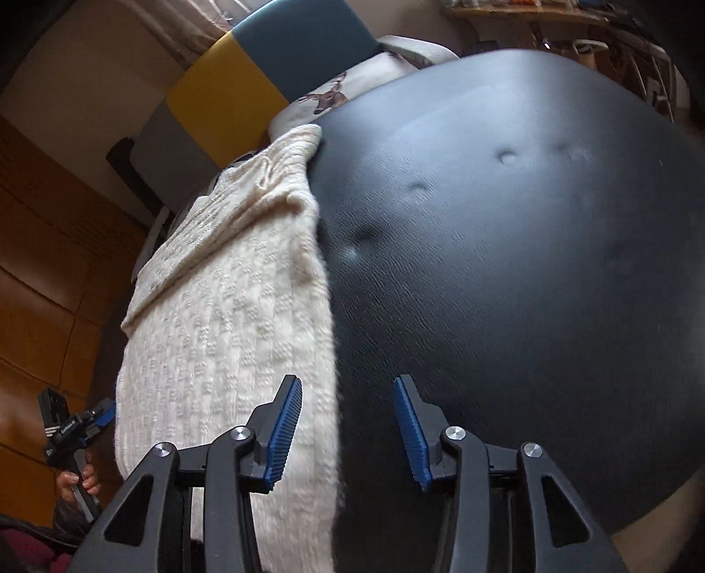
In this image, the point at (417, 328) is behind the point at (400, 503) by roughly 0.04 metres.
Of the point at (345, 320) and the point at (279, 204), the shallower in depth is the point at (345, 320).
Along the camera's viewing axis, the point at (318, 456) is 0.14 metres out.
